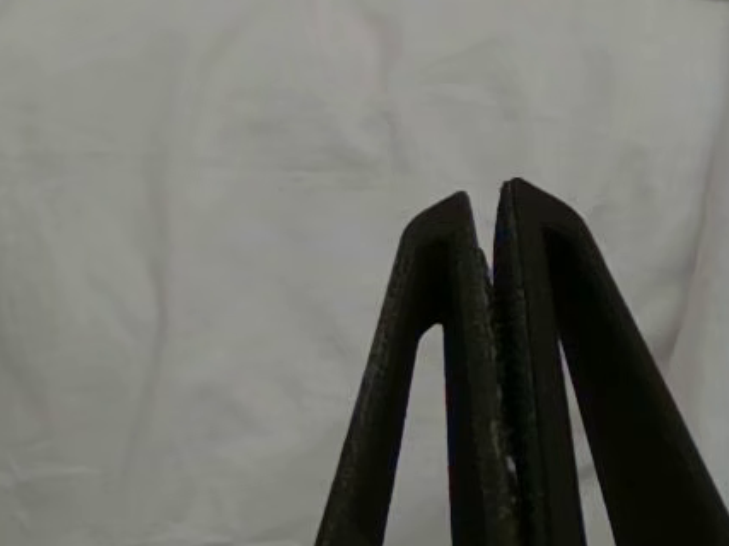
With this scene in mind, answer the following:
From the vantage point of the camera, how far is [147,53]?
0.49 meters

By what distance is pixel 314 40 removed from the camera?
486 millimetres

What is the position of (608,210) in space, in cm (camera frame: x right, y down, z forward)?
(10.1, -2.6, 45.2)

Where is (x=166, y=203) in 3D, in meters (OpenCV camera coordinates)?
(-0.083, -0.030, 0.474)

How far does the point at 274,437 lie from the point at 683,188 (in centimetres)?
19.7

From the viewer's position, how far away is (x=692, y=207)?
447mm

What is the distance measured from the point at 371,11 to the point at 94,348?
191mm

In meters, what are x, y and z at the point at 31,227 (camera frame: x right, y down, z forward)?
(-0.143, -0.020, 0.480)

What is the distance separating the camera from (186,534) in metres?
0.47

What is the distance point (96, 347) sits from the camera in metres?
0.47

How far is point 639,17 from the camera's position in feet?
1.56

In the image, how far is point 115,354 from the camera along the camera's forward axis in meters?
0.47

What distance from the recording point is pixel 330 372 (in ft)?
1.51

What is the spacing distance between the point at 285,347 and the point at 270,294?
23mm

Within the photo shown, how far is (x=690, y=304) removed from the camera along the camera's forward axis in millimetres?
434
